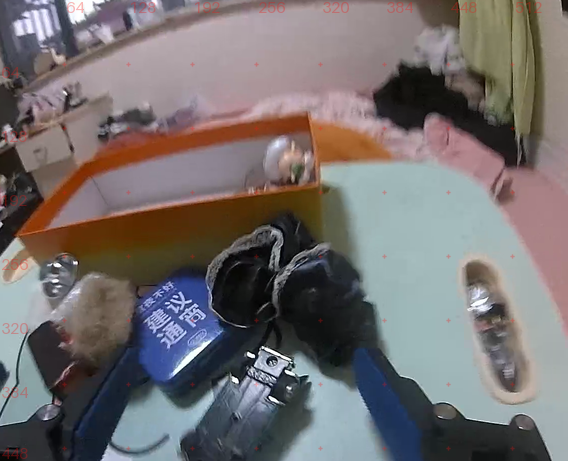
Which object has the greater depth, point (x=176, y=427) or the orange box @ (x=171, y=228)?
the orange box @ (x=171, y=228)
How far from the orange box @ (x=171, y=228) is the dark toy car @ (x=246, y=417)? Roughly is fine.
123mm
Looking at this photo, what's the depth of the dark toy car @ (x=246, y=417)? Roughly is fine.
118mm
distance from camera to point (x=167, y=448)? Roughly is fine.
125mm
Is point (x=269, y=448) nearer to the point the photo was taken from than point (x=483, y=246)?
yes
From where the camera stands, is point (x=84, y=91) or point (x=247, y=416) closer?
point (x=247, y=416)
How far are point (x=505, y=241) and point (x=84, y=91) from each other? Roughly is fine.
1916mm
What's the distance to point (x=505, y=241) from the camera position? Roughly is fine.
212mm
